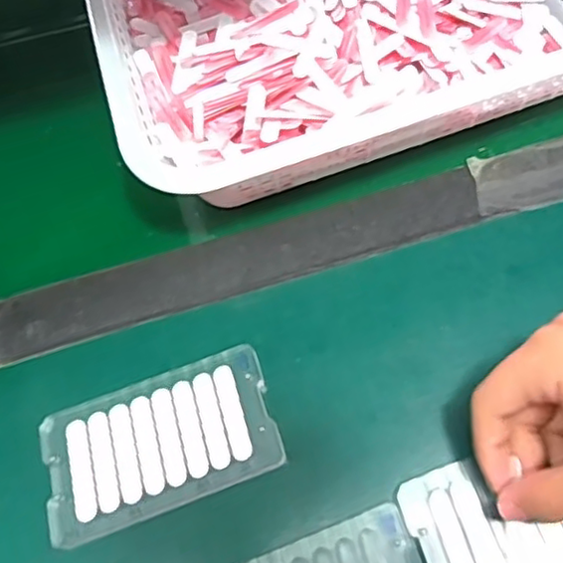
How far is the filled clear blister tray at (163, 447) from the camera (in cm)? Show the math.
Edge pixels: (47, 508), (276, 422)
True span ≈ 13.4 cm
Span in pixels = sqrt((276 - 47)^2 + (508 - 422)^2) = 245 px
Focal length ≈ 640 px
Depth = focal length * true span / span in pixels = 640 * 13.4 / 245 = 35.0 cm
